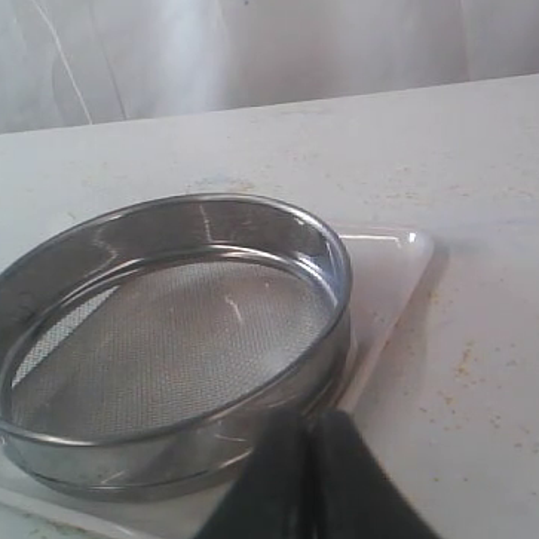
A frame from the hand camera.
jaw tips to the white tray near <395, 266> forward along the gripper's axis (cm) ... 32.7
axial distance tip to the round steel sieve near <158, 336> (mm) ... 297
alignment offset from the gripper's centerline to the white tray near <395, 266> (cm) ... 6.4 right, 8.2 down
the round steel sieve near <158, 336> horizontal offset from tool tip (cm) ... 8.1 left
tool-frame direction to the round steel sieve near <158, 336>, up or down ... down
